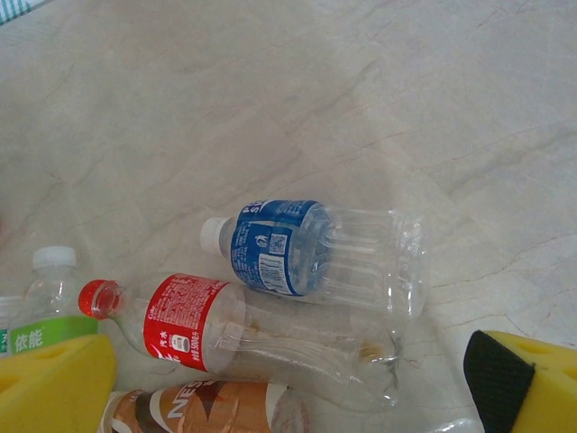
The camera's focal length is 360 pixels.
Assuming the fingertips can cover 11 centimeters in a straight line, is the red-labelled bottle at (x=189, y=329) close enough for them to reach? Return JSON. -> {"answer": false}
Is the claw hovering to the right of the brown-labelled bottle at (x=207, y=403)? Return JSON. -> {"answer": true}
For a robot that picked up the blue-labelled bottle at (x=279, y=248), which way would it carry it to reach the red-labelled bottle at (x=189, y=329), left or right in the frame? Return JSON. -> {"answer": "left"}
If the gripper were moved 10 centimeters forward, would its fingertips stop short of the brown-labelled bottle at (x=207, y=403)? Return JSON. -> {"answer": false}
Gripper should approach the brown-labelled bottle at (x=207, y=403). Up or down in the image? Return JSON. -> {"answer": "down"}
